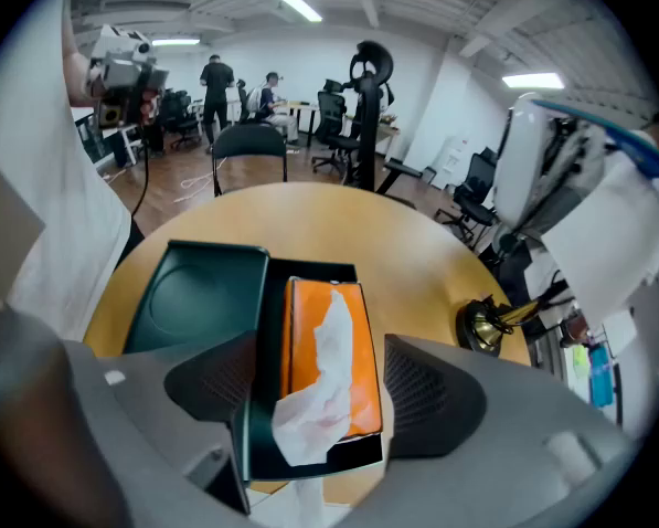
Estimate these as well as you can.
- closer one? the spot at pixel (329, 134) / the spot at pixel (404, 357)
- The spot at pixel (404, 357)
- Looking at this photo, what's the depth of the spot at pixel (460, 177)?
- Roughly 2.734 meters
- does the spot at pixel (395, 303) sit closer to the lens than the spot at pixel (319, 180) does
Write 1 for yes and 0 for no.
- 1
